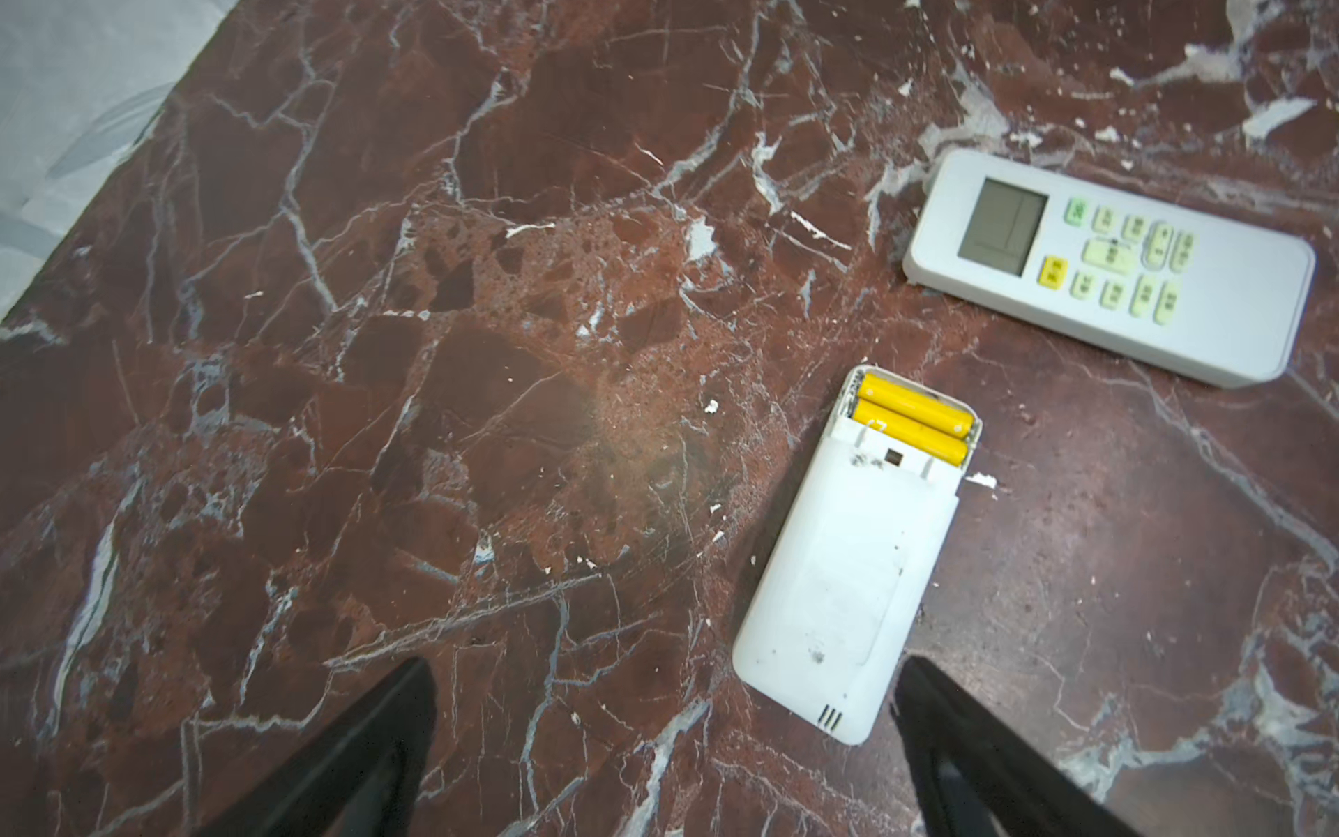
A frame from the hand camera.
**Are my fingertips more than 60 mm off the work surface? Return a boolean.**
true

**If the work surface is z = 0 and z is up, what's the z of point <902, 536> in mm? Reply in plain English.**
Its height is 18 mm.

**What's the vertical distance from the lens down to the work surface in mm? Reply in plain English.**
The camera is at 209 mm.

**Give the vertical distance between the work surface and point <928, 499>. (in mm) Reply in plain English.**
It's 18 mm up.

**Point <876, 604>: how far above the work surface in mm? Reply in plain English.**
It's 19 mm up.

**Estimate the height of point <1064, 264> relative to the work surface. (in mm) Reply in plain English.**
Its height is 18 mm.

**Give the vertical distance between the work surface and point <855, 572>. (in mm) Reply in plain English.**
It's 19 mm up.

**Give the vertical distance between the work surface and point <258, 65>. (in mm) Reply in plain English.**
Its height is 0 mm.

